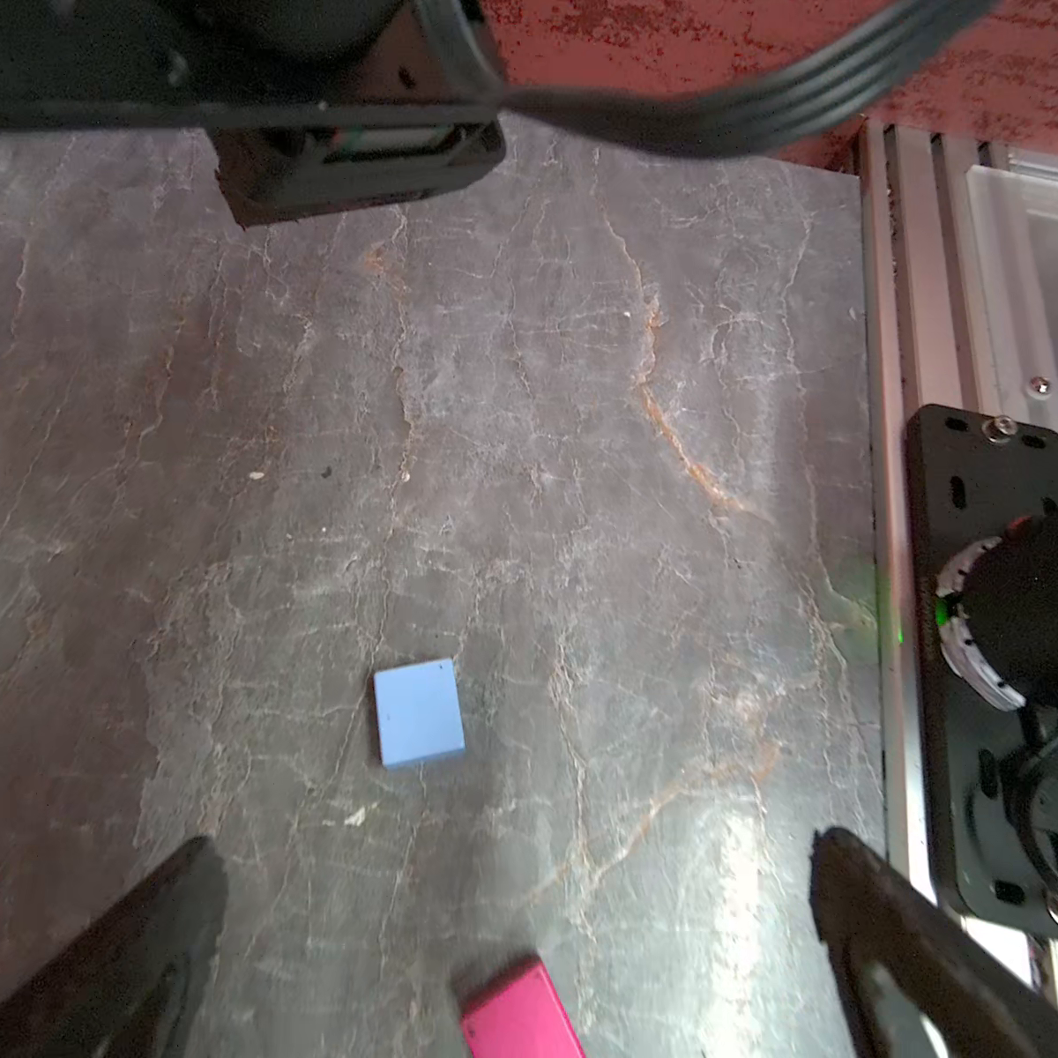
### In the real world, how wide is the blue block at (x=421, y=733) in cm?
Around 2.8 cm.

